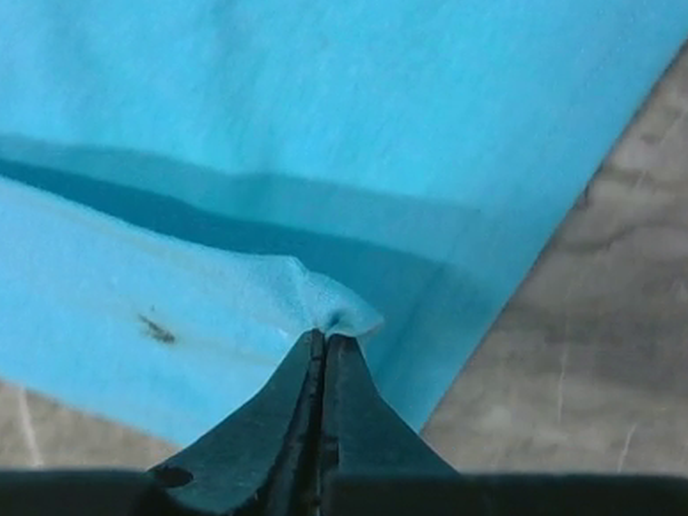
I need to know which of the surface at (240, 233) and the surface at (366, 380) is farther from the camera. the surface at (240, 233)
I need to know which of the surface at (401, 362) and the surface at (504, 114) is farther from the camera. the surface at (401, 362)
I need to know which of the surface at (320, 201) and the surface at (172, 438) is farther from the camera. the surface at (172, 438)
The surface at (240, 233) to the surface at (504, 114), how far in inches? 2.8 inches
